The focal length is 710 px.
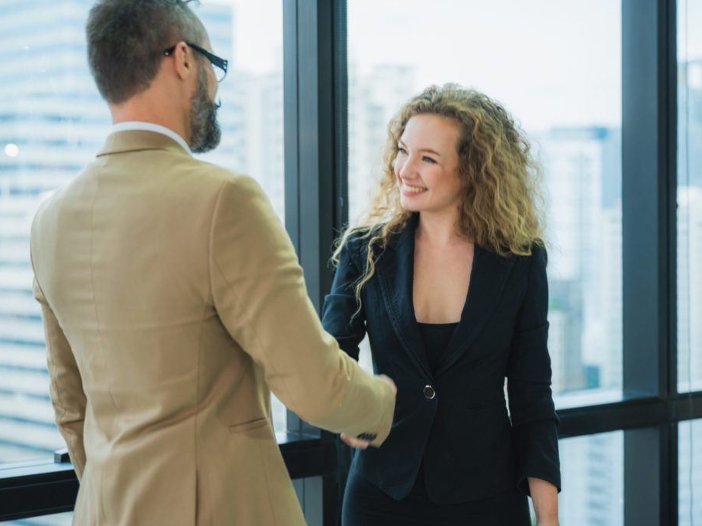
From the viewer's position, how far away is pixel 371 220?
2027mm

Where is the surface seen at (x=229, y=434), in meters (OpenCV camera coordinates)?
(-0.21, 0.29, 1.20)

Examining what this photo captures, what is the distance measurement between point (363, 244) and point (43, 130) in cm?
100

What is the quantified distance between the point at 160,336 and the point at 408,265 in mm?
829

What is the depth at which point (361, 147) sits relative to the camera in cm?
252

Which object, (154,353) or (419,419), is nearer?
(154,353)

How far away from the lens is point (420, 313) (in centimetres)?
179

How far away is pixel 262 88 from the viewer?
2412 millimetres

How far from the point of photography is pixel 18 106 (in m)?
2.04

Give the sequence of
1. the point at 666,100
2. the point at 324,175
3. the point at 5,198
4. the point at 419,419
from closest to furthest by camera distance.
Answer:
the point at 419,419 → the point at 5,198 → the point at 324,175 → the point at 666,100

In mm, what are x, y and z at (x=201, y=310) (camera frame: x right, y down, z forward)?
(-240, 77, 1142)

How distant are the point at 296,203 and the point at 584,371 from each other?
1397mm

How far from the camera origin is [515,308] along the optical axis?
5.76ft

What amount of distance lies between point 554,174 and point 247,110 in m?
1.26

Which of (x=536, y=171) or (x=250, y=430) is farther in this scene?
(x=536, y=171)

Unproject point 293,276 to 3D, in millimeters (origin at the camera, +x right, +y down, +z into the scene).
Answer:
(-95, 23, 1171)

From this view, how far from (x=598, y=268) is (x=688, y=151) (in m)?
0.59

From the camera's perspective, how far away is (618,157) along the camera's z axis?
9.69ft

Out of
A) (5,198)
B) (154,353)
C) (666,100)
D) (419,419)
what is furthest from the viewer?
(666,100)

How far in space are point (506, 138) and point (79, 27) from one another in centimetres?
128

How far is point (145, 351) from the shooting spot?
1.14 metres

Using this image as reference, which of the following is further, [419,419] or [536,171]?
[536,171]

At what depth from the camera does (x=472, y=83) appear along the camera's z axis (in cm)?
268
